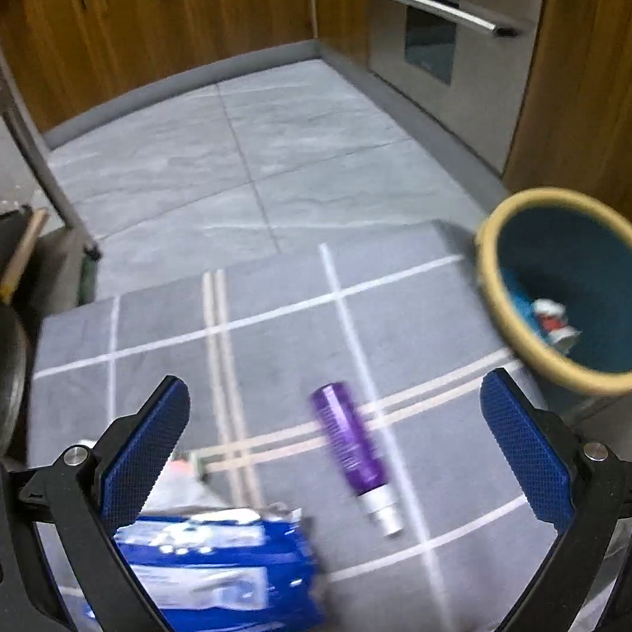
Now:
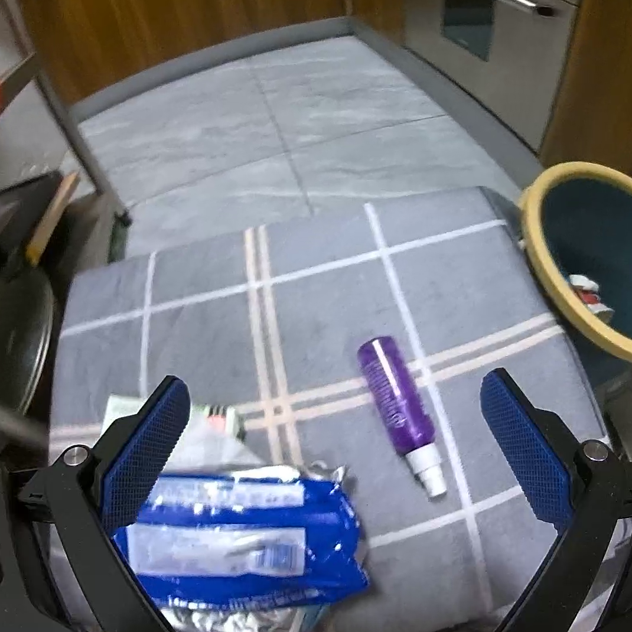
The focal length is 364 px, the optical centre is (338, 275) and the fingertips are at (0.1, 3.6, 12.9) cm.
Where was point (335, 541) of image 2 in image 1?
[296, 577]
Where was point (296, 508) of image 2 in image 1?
[256, 547]
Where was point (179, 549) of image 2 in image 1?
[150, 585]
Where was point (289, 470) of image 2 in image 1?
[248, 512]
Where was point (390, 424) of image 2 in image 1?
[344, 467]
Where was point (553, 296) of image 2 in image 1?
[507, 332]
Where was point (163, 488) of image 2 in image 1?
[134, 529]
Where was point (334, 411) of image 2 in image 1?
[291, 454]
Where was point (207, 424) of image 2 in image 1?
[172, 467]
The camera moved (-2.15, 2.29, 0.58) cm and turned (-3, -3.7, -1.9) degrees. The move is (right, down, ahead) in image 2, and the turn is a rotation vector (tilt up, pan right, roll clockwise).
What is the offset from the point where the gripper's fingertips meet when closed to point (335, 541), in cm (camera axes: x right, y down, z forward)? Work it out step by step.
Match in image 1: (296, 577)
Lens distortion: too large to triangulate
Estimated depth ≈ 17.5 cm
Right of the camera ≈ -0.1 cm
Down from the camera ≈ 15.9 cm
Offset = (right, down, depth) - fingertips = (-0.1, 15.9, 17.5) - (0.1, 3.6, 12.9) = (-0.2, 12.3, 4.6) cm
Between the fingers? no
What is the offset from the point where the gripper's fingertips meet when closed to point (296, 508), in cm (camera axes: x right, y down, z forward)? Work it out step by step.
Match in image 1: (256, 547)
Lens distortion: too large to triangulate
Estimated depth ≈ 19.1 cm
Right of the camera ≈ -2.6 cm
Down from the camera ≈ 14.4 cm
Offset = (right, down, depth) - fingertips = (-2.6, 14.4, 19.1) - (0.1, 3.6, 12.9) = (-2.7, 10.8, 6.2) cm
Between the fingers? no
